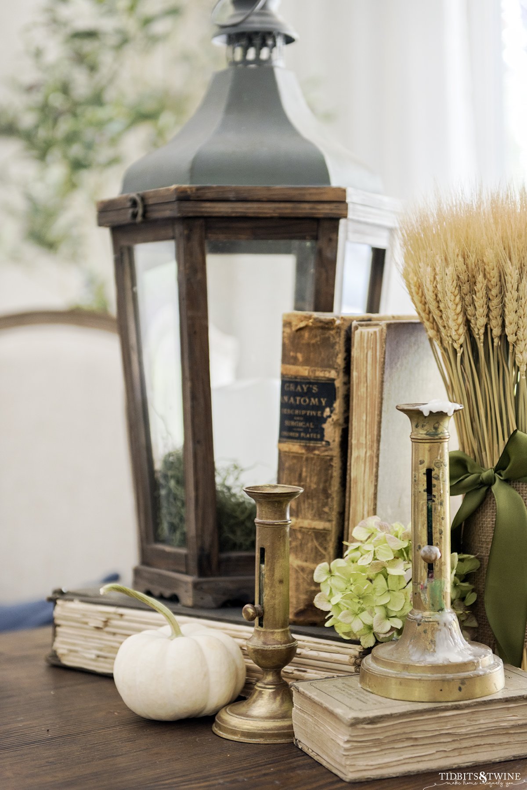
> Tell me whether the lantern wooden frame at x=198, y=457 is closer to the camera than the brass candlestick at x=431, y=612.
no
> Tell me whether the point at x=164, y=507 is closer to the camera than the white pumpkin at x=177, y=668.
no
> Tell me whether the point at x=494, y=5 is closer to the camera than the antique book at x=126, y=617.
no
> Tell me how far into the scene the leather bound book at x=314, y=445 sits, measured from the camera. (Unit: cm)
Approximately 97 cm.
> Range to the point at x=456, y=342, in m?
0.90 m.
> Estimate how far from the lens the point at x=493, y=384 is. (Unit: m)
It's 0.90 m away.
